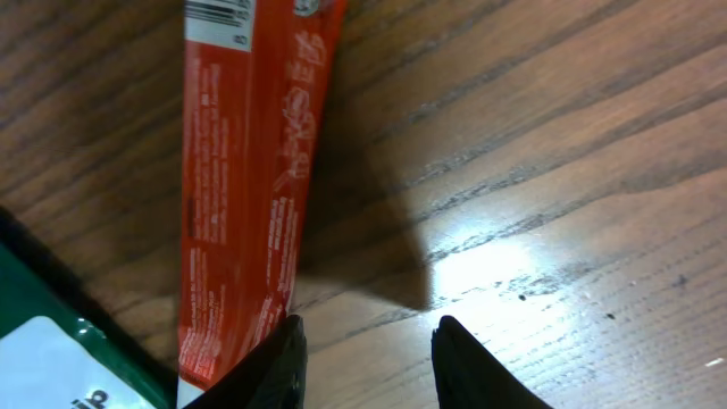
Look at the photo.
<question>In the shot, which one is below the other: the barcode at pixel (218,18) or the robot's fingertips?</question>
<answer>The robot's fingertips</answer>
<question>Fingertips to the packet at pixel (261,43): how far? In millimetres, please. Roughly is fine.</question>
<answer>Around 73 millimeters</answer>
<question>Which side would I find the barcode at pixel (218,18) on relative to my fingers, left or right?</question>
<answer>Left</answer>
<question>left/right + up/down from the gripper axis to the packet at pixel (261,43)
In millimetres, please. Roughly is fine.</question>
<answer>21 millimeters to the left, then 69 millimeters up</answer>
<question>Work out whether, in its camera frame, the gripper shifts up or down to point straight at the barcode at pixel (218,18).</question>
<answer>Up</answer>
